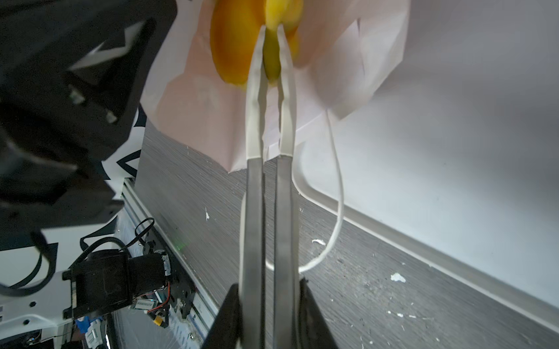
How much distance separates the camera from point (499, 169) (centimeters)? 15.8 cm
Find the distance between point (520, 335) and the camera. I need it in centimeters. 15.5 cm
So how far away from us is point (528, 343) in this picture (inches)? 6.0 in
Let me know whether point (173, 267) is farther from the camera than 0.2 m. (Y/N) Y
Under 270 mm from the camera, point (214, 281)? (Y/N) N
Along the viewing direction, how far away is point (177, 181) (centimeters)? 43.1 cm
